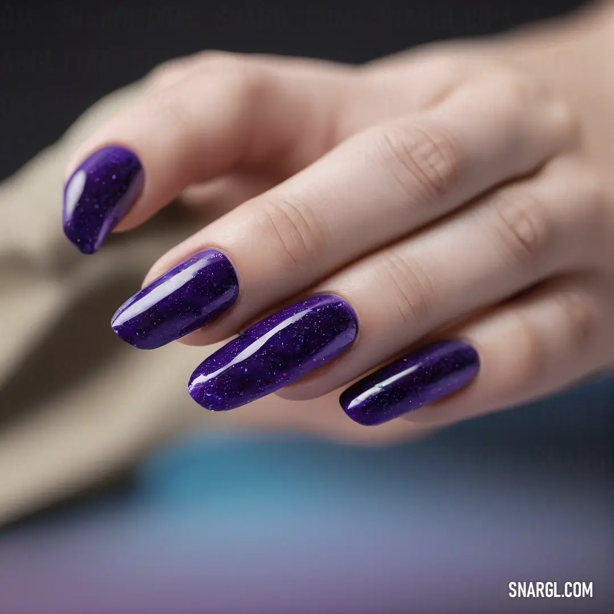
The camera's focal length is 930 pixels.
| the long almond-shaped nail located at (275,353) end-to-end length | 2.4cm. |
